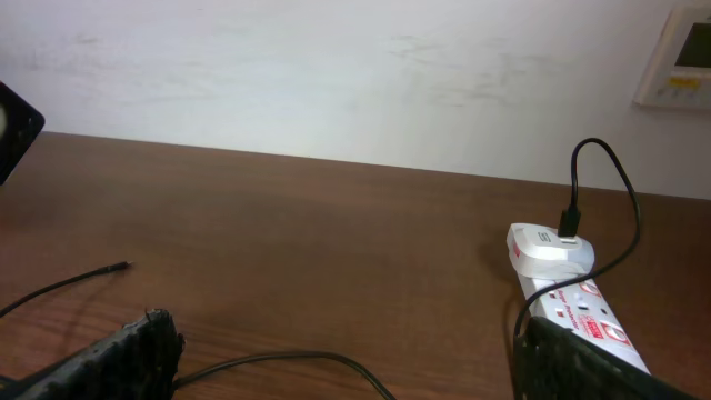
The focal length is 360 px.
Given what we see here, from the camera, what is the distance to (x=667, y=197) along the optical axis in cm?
57.9

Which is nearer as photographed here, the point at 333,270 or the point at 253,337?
the point at 253,337

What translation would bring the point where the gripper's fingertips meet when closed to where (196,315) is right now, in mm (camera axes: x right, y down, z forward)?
(-139, 69, 225)

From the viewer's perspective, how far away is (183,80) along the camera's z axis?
24.29 inches

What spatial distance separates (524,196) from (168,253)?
0.500m

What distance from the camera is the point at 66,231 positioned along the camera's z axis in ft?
1.377

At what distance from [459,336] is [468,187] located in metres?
0.308

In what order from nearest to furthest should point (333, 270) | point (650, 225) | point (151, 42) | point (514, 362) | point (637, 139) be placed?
1. point (514, 362)
2. point (333, 270)
3. point (650, 225)
4. point (637, 139)
5. point (151, 42)

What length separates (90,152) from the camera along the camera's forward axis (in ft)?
2.048

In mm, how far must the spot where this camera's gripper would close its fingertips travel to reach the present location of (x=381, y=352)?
221

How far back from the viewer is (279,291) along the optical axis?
0.350 m

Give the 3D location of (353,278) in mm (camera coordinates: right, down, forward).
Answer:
(2, 82, 374)

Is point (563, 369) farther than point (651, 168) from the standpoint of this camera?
No

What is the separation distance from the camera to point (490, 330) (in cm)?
32.1

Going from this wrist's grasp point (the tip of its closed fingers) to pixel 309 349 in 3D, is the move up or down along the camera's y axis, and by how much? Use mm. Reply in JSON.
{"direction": "down", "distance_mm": 88}

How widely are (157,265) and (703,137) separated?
762mm

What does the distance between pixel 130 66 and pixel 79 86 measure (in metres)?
0.120

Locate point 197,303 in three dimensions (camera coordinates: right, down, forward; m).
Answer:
(-0.143, 0.097, 0.331)

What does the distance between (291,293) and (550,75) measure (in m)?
0.479

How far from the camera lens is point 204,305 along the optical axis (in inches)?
13.01

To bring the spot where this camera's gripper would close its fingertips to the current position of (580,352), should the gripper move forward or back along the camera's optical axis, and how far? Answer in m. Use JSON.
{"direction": "back", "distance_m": 0.023}

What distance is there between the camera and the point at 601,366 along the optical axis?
0.217 ft

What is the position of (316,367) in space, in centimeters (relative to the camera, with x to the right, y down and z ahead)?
(-2.8, 13.1, 27.9)

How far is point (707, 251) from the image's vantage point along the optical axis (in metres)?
0.448

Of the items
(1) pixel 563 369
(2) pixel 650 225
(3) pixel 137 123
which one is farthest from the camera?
(3) pixel 137 123

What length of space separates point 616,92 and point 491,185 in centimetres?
21.7

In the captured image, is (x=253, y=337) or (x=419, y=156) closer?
(x=253, y=337)
